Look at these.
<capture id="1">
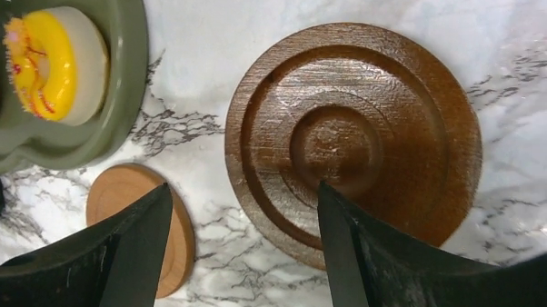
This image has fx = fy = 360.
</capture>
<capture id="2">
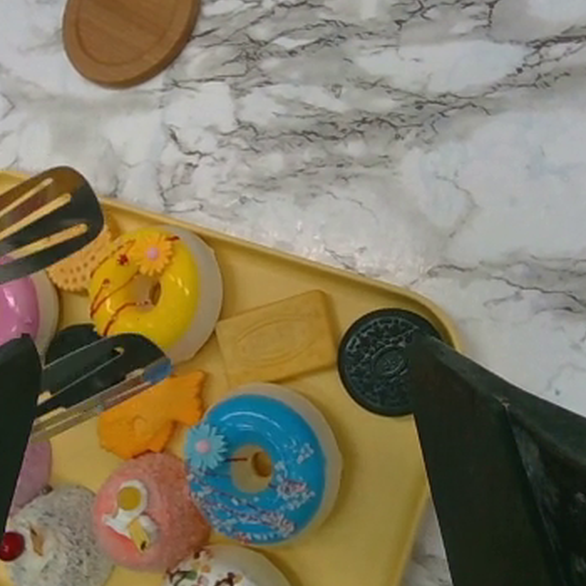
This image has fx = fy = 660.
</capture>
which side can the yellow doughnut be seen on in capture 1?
left
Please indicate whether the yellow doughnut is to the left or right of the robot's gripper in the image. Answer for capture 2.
left
